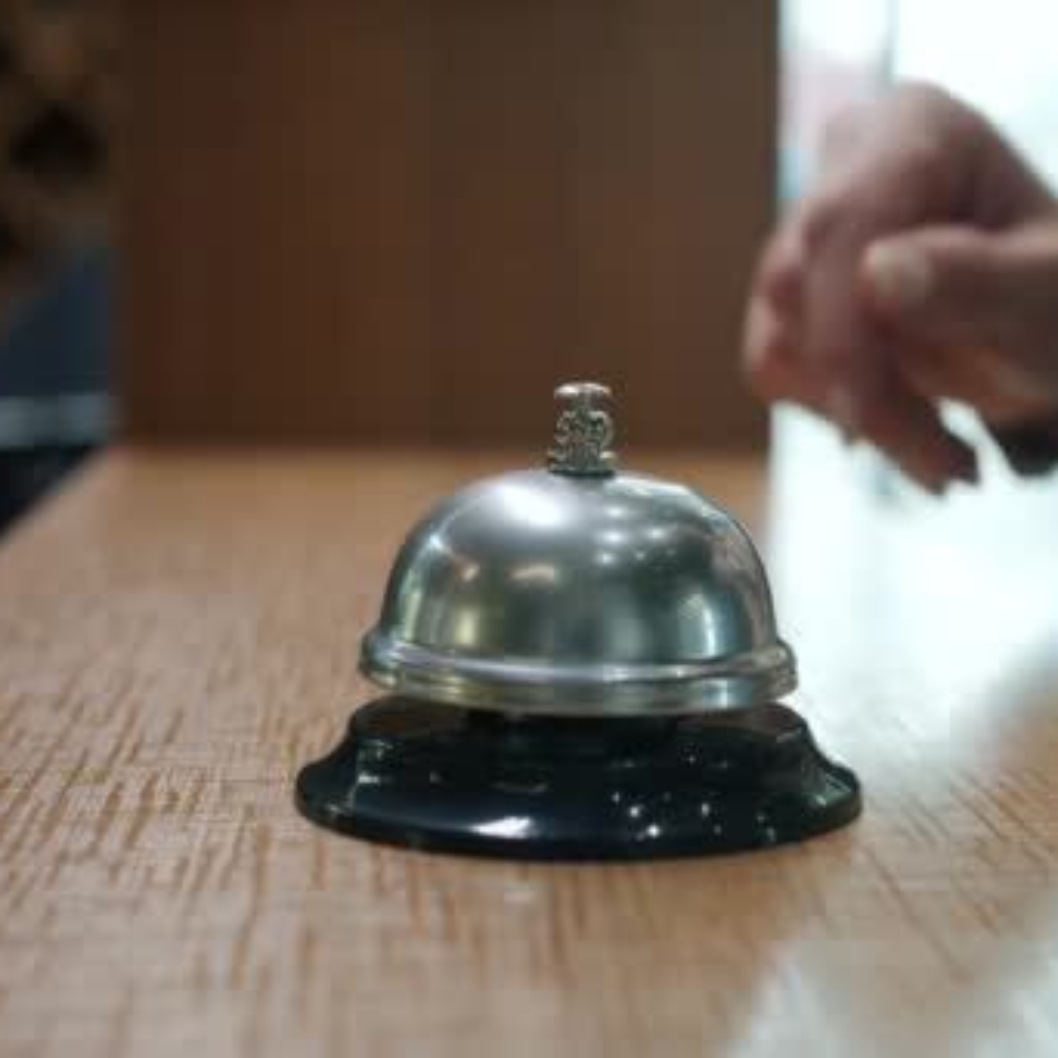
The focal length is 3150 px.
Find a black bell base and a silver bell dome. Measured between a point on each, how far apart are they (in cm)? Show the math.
Black bell base: at (576, 784), depth: about 46.4 cm
Silver bell dome: at (580, 592), depth: about 47.4 cm
Gap across the image: about 2.8 cm
Depth gap = 47.4 - 46.4 = 1.0 cm
Distance = sqrt(gap across the image^2 + depth gap^2) = sqrt(2.8^2 + 1.0^2) = 3.0 cm
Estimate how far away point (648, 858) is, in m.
0.453
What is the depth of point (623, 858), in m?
0.452
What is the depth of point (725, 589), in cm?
48.9
